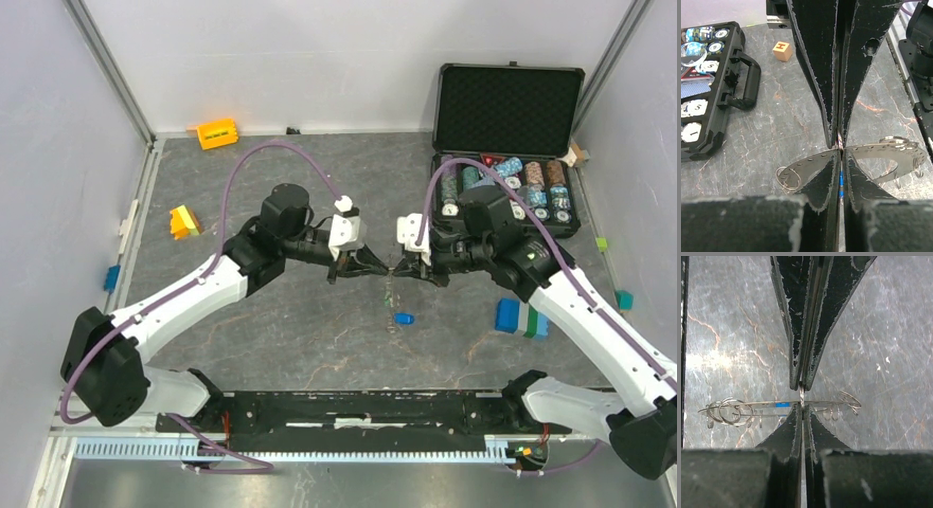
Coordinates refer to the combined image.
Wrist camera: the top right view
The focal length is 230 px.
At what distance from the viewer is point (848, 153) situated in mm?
136

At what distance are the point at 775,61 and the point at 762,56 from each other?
4.1 cm

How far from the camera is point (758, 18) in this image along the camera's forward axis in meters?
0.667

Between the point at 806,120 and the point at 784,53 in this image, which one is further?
the point at 784,53

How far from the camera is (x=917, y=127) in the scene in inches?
15.46

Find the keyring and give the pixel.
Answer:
[891, 152]

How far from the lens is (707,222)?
0.034 m

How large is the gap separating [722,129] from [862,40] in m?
0.394

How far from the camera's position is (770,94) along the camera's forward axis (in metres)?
0.506

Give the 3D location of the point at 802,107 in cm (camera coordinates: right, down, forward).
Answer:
(-0.7, -3.8, 47.1)

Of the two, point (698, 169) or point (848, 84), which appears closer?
point (848, 84)

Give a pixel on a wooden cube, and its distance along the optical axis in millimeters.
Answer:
[782,51], 526 millimeters

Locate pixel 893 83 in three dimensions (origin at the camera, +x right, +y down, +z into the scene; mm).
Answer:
(180, -90, 454)

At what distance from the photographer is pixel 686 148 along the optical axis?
40.8 cm

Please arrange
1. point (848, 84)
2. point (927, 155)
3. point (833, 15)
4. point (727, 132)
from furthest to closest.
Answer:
1. point (727, 132)
2. point (927, 155)
3. point (848, 84)
4. point (833, 15)

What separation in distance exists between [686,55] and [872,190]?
54.4 cm

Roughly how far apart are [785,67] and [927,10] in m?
0.319

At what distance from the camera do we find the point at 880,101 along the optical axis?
1.438 ft

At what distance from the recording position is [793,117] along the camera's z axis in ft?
1.519
